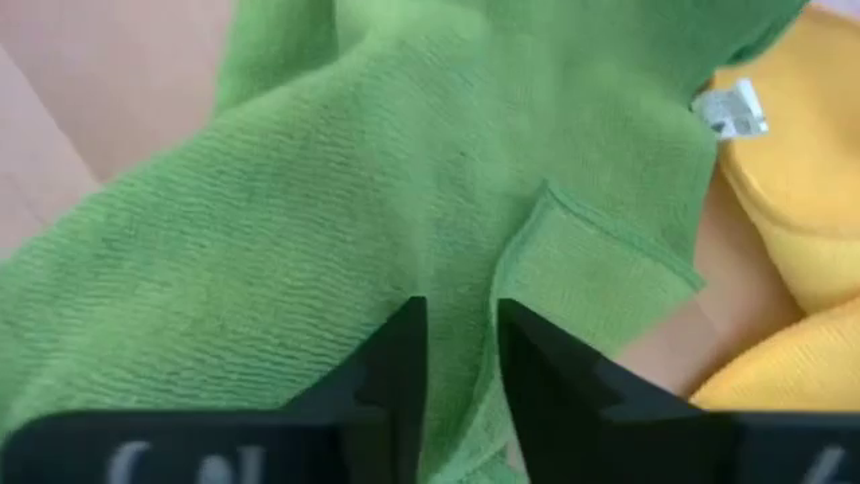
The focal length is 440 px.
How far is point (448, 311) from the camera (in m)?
0.12
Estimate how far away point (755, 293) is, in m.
0.16
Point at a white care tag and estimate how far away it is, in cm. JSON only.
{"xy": [730, 109], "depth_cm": 15.5}
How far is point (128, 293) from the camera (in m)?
0.10
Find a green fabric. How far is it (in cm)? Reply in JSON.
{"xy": [452, 148], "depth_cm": 12.3}
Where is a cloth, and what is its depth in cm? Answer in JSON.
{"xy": [793, 168], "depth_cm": 15.6}
